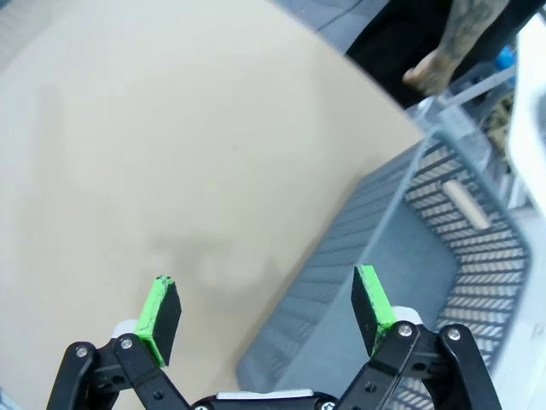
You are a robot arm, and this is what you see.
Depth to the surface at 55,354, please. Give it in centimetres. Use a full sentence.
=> In this image, the depth of the surface at 55,354 is roughly 23.6 cm.
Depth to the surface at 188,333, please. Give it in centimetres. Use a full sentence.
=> In this image, the depth of the surface at 188,333 is roughly 28.0 cm.
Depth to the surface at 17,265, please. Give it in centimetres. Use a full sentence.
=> In this image, the depth of the surface at 17,265 is roughly 23.8 cm.
